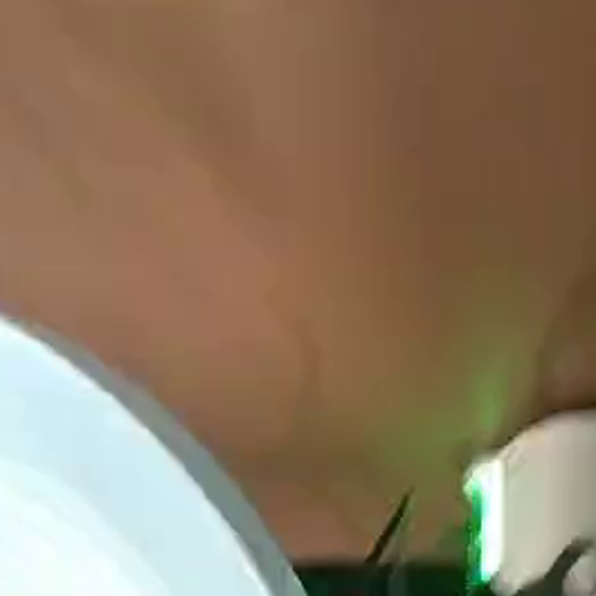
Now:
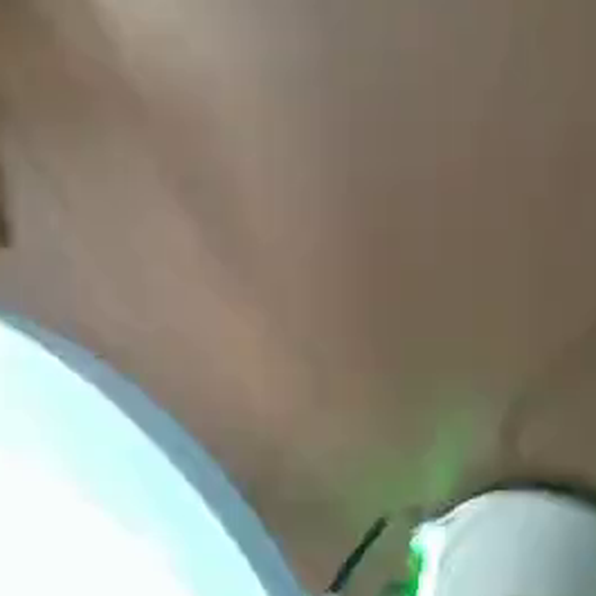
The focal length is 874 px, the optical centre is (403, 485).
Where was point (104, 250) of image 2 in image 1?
[102, 202]
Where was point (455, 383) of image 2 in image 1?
[511, 303]
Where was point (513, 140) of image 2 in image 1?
[581, 3]
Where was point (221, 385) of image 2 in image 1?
[246, 339]
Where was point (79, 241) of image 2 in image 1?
[72, 195]
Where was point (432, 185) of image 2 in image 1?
[484, 72]
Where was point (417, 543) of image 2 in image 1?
[472, 485]
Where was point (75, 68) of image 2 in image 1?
out of view
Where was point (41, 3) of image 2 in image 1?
out of view
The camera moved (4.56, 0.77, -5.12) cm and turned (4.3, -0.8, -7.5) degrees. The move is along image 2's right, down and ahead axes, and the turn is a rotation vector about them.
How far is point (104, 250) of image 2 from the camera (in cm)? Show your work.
Same point in image 1: (102, 202)
Lens distortion: small
Corrected for the turn = (102, 202) rotated by (-4.3, 0.8, 7.5) degrees = (156, 239)
Parallax in x = 156 − 104 = 52 px
Pixels from centre = 156 − 403 = -247 px
Depth = (focal length × move right − pixels from centre × move ahead) / parallax = (874 × 4.56 − (-247) × (-5.12)) / 52 = (3985.44 − 1264.64) / 52 = 2720.8 / 52 = 52.3 cm
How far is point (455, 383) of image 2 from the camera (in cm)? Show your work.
Same point in image 1: (511, 303)
Lens distortion: small
Corrected for the turn = (511, 303) rotated by (-4.3, 0.8, 7.5) degrees = (540, 386)
Parallax in x = 540 − 455 = 85 px
Pixels from centre = 540 − 403 = 137 px
Depth = (focal length × move right − pixels from centre × move ahead) / parallax = (874 × 4.56 − 137 × (-5.12)) / 85 = (3985.44 − (-701.44)) / 85 = 4686.88 / 85 = 55.1 cm
